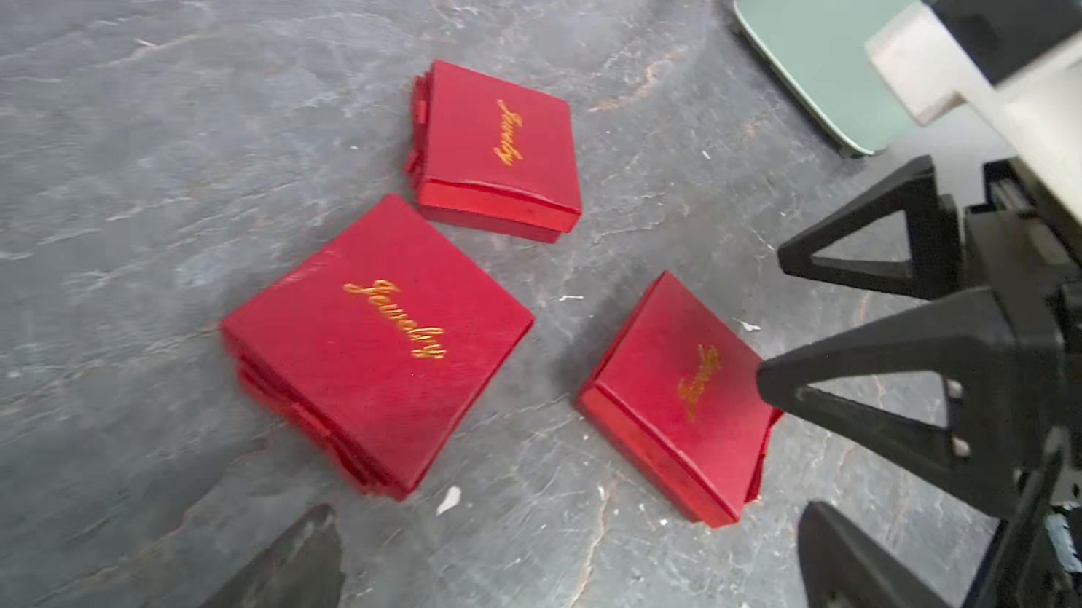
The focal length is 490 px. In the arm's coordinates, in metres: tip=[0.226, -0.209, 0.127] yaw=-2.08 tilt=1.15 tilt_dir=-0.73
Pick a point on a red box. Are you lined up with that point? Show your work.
Red box: at (371, 346)
Spot straight below the gripper: (421, 569)
Error right in the image ~ -0.038 m
Error up in the image ~ 0.062 m
Image right, in the arm's axes = (cos(yaw), sin(yaw)) = (cos(-2.08), sin(-2.08)) = (-0.487, -0.873)
Image up, in the arm's axes = (-sin(yaw), cos(yaw)) = (0.873, -0.487)
Move = error right * image right + error up * image up = -0.038 * (-0.487, -0.873) + 0.062 * (0.873, -0.487) = (0.073, 0.003) m
Goal = tip + move = (0.226, -0.209) + (0.073, 0.003) = (0.299, -0.206) m
Length of the move = sqrt(0.073**2 + 0.003**2) = 0.073 m
Lined up (within 0.02 m)? 0.073 >= 0.02, so no
